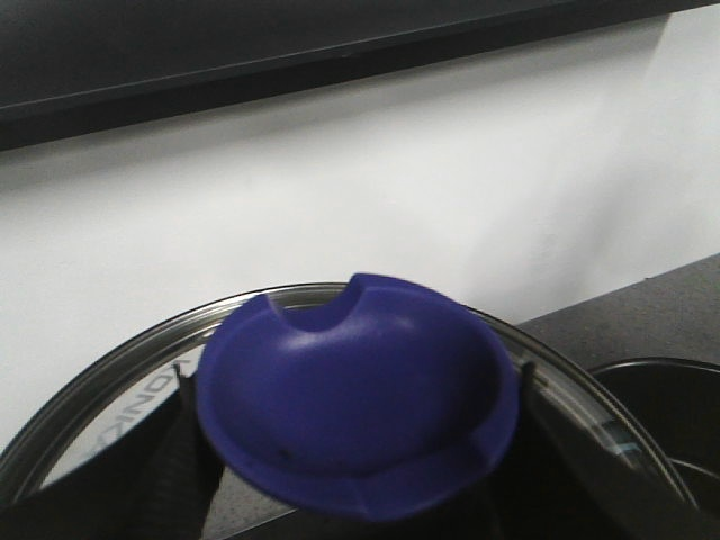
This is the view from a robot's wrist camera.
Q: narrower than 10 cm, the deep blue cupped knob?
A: Yes.
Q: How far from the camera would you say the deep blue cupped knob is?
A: ~10.0 cm.
